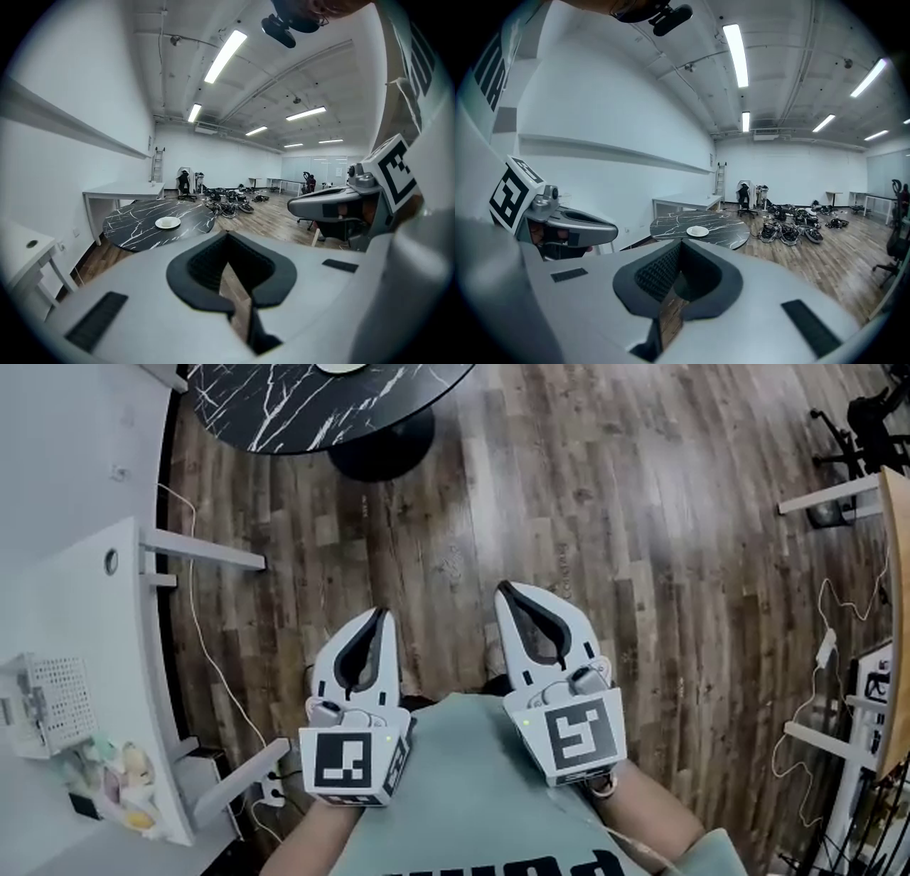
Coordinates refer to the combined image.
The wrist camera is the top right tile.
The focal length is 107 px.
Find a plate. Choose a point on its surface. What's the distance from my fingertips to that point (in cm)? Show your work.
Where the fingertips would meet: pixel (676, 234), depth ≈ 10.7 cm
Plate: pixel (698, 231), depth ≈ 71.7 cm
Forward = object depth - fingertip depth = 71.7 - 10.7 = 61.0 cm
Right of the fingertips ≈ 11.4 cm
Down from the fingertips ≈ 28.2 cm
Total distance = sqrt(forward^2 + right^2 + down^2) = sqrt(61.0^2 + 11.4^2 + 28.2^2) = 68.2 cm
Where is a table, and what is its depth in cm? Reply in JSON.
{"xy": [722, 230], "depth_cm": 73.5}
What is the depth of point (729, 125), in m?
3.77
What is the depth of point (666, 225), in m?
0.84
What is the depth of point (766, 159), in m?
3.88
